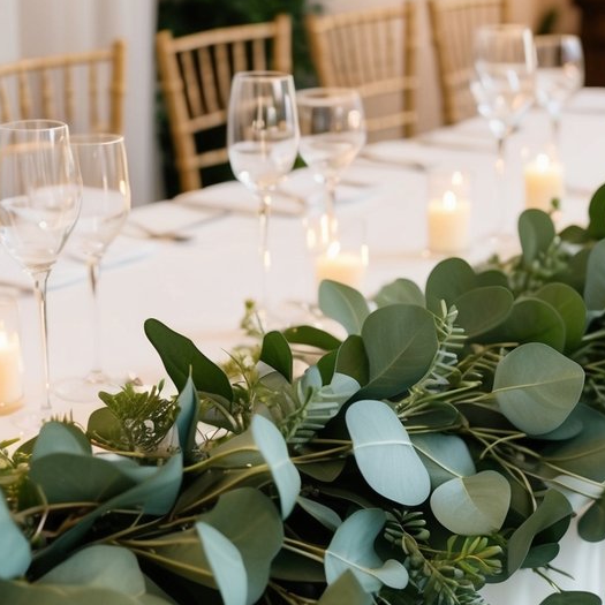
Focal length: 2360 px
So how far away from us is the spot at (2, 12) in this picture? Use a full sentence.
The camera is separated from the spot at (2, 12) by 3.60 m.

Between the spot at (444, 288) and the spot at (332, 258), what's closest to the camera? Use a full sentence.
Comparing how far the spot at (444, 288) and the spot at (332, 258) are from the camera, the nearer is the spot at (444, 288).

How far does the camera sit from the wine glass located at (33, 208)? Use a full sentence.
The depth at the wine glass located at (33, 208) is 1.65 m.

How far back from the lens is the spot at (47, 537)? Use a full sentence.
The estimated depth of the spot at (47, 537) from the camera is 1.34 m.

